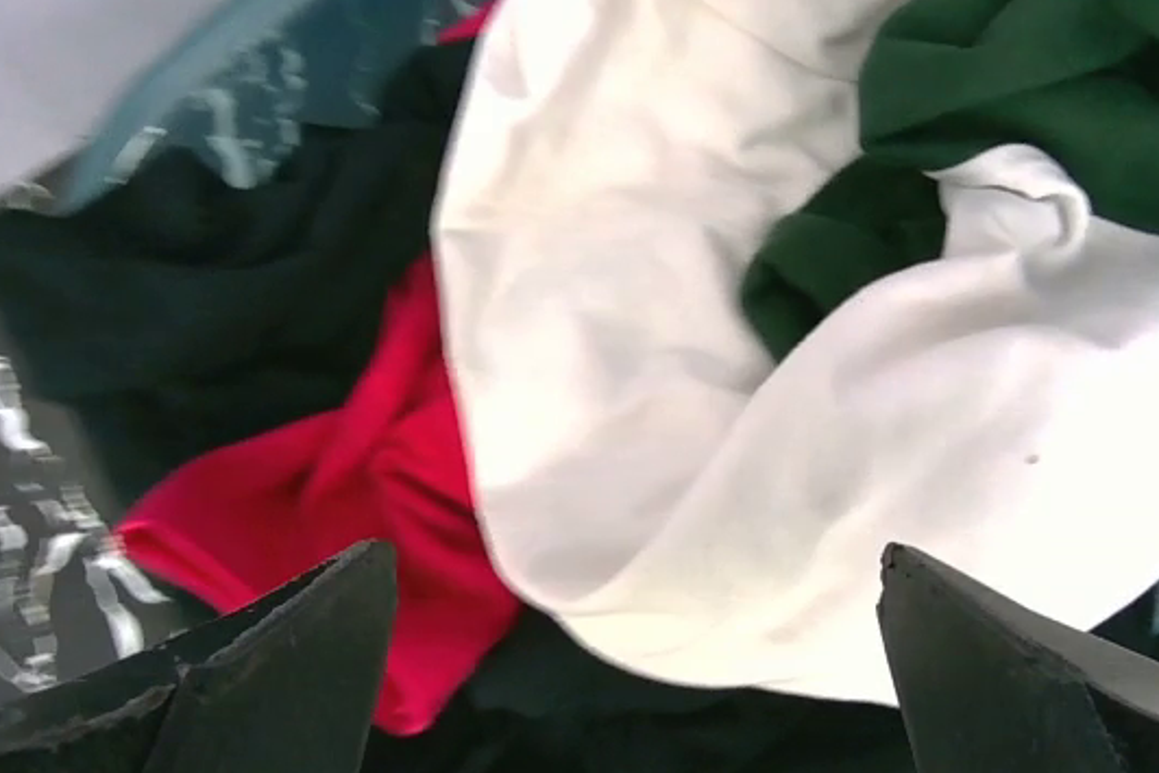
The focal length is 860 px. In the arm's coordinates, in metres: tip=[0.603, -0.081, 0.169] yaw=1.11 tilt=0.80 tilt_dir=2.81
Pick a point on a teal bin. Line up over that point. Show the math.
Teal bin: pixel (310, 42)
Spot straight below the gripper: (655, 531)
Offset right in the image ≈ -0.131 m
Offset up in the image ≈ 0.152 m
Image right, in the arm's axes = (cos(yaw), sin(yaw)) = (cos(1.11), sin(1.11)) = (0.445, 0.896)
Image up, in the arm's axes = (-sin(yaw), cos(yaw)) = (-0.896, 0.445)
Move = offset right × image right + offset up × image up = -0.131 × (0.445, 0.896) + 0.152 × (-0.896, 0.445) = (-0.194, -0.050) m
New position = tip + move = (0.603, -0.081) + (-0.194, -0.050) = (0.409, -0.131) m
Distance to move = √((-0.194)² + (-0.050)²) = 0.200 m
Lined up before the move (within 0.02 m)? 0.200 ≥ 0.02, so no
